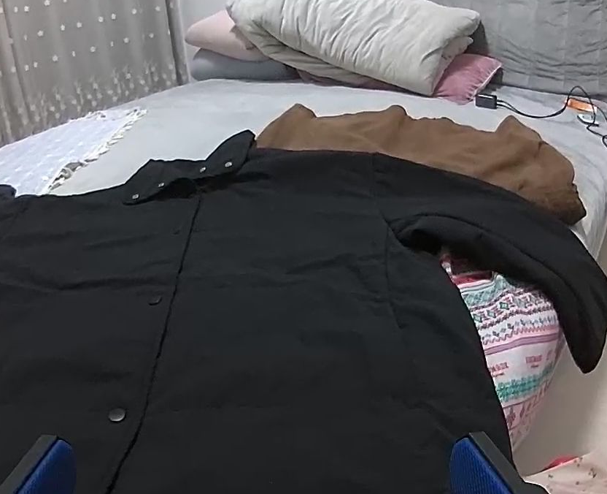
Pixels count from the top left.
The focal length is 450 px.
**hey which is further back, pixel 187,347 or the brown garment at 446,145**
That's the brown garment at 446,145.

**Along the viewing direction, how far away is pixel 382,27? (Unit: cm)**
I'd estimate 140.2 centimeters.

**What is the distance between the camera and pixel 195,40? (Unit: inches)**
75.1 inches or so.

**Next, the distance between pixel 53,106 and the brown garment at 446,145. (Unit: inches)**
Roughly 91.5 inches.

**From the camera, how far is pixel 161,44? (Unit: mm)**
The camera is 2630 millimeters from pixel 161,44.

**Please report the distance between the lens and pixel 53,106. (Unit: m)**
That's 2.225 meters.

